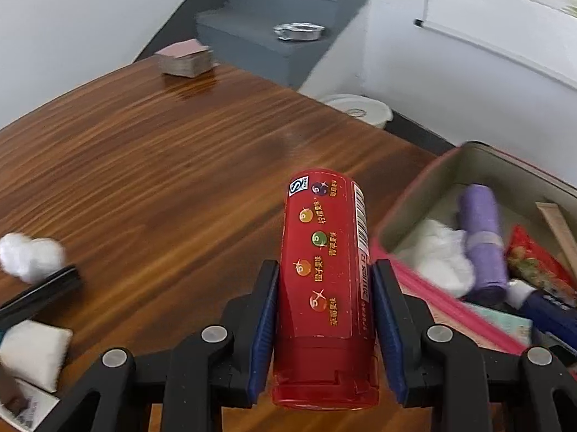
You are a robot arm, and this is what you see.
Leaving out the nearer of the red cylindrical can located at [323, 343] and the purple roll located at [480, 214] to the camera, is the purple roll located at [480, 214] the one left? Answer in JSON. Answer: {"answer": "yes"}
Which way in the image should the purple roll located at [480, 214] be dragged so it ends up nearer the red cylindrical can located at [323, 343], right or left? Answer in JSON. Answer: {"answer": "left"}
